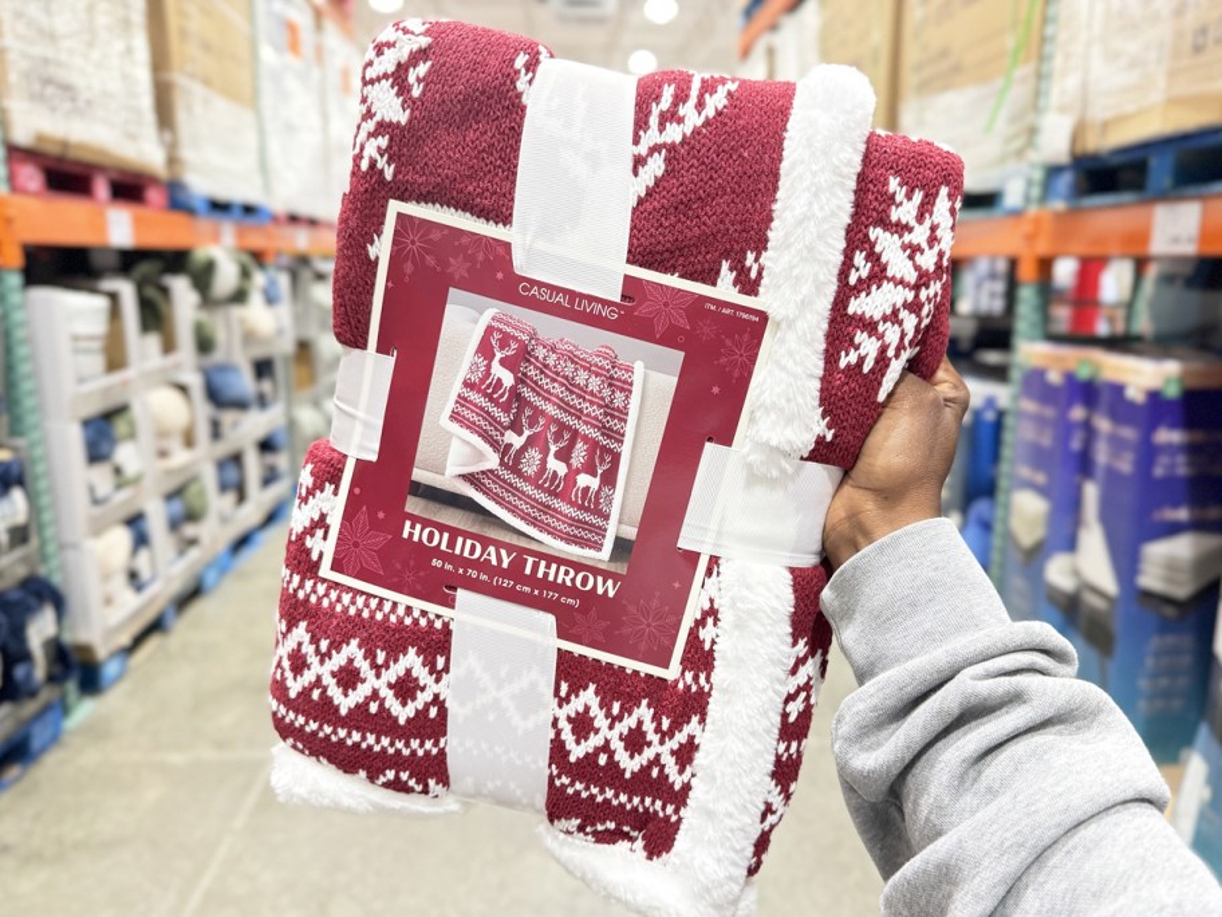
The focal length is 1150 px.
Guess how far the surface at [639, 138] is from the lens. The depth is 0.637 meters.
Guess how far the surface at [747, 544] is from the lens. The depth is 0.667 meters.
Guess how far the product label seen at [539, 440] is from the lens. The depth is 0.676 meters.
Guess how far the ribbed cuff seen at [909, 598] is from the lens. The depth is 0.643 meters.
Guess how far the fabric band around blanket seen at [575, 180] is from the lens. The depth is 0.637 meters.
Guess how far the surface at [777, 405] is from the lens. The depth is 0.641 meters.
